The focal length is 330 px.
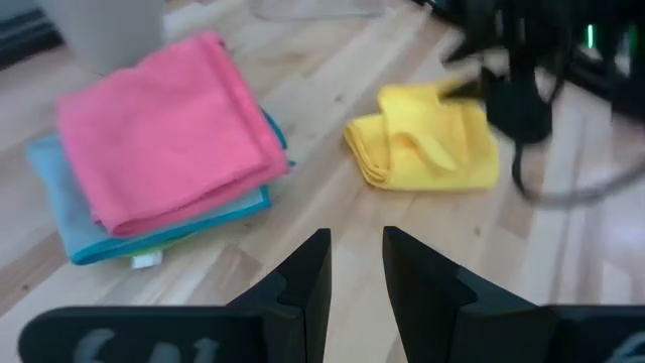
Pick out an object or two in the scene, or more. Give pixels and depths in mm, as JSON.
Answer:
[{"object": "folded yellow towel", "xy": [428, 151], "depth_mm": 346}]

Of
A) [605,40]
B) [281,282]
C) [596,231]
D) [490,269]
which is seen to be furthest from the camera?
[596,231]

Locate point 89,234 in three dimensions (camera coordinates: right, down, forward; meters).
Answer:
(-0.177, 0.037, 0.242)

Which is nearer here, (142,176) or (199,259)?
(142,176)

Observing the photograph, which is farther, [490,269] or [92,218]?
[490,269]

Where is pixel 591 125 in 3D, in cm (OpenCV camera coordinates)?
(41.8, -9.3, 50.8)

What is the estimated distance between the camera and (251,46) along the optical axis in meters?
0.449

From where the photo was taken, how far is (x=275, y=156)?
0.279m

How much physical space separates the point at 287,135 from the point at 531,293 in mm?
309

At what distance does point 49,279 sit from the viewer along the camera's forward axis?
0.838 ft

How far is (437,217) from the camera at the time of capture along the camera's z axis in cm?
36.0

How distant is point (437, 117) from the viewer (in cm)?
38.0

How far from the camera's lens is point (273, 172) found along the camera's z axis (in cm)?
27.9

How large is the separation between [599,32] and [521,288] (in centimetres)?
23.8

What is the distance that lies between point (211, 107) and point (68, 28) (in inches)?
7.34

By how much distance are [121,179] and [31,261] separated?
110 millimetres

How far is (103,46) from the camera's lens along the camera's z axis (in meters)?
0.339

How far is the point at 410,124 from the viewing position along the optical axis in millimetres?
368
